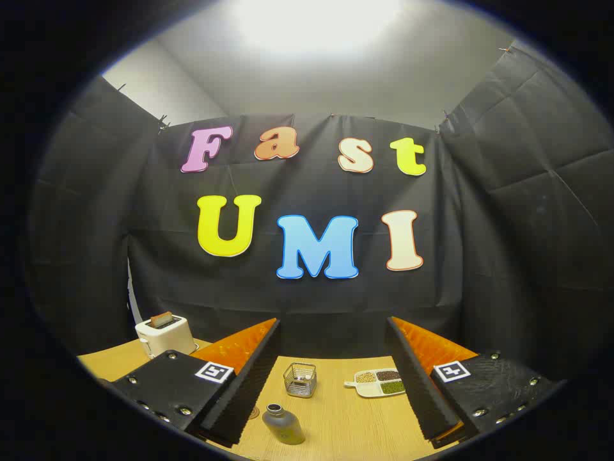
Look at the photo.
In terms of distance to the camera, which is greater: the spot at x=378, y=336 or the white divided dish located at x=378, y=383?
spot at x=378, y=336

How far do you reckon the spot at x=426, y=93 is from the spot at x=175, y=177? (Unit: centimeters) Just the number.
217.6

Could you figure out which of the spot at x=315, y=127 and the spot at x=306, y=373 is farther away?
spot at x=315, y=127

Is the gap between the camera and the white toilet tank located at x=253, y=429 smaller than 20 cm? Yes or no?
White toilet tank not visible

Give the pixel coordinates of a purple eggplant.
Not in the image

